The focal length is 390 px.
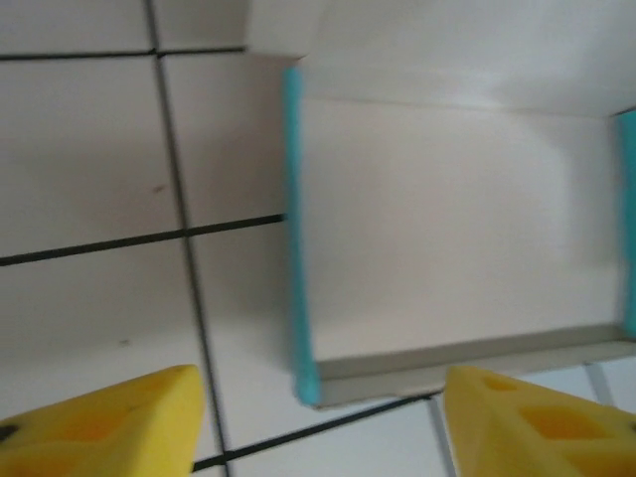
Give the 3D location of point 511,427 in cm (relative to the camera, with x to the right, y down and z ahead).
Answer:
(3.1, 3.0, 6.3)

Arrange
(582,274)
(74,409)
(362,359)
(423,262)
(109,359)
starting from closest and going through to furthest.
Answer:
(74,409) → (109,359) → (362,359) → (423,262) → (582,274)

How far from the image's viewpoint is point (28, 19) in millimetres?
195

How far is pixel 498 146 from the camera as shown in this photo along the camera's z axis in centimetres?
24.1

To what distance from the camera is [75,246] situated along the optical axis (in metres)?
0.173

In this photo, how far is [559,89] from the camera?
227mm

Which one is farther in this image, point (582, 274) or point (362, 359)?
point (582, 274)

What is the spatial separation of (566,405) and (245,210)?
155 millimetres

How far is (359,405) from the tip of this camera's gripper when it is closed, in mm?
101

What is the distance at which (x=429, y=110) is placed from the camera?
0.236 m

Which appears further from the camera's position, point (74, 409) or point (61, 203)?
point (61, 203)

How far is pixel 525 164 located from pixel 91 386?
10.23 inches

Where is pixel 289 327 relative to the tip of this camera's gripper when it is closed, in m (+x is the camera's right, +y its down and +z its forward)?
(-0.014, 0.007, 0.091)

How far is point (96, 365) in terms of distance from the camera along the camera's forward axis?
0.164 m

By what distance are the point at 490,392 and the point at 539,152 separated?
0.220 meters

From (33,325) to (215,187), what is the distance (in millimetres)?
97

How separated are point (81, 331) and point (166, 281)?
0.129ft

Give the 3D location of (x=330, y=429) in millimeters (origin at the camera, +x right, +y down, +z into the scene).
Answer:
(6, 86, 177)

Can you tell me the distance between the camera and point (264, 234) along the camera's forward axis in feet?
0.637

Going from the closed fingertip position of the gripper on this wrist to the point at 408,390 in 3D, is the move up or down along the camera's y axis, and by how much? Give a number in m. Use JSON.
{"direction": "down", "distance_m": 0.038}

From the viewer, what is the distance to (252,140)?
20.6 centimetres

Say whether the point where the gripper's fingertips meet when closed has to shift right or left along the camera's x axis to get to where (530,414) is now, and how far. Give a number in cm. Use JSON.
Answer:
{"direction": "right", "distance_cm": 3.6}

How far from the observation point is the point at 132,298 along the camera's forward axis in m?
0.173

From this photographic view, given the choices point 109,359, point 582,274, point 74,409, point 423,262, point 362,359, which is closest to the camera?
point 74,409

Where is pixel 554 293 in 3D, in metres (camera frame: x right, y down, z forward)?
(0.136, 0.030, 0.222)

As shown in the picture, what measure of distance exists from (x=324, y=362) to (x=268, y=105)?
0.137 meters
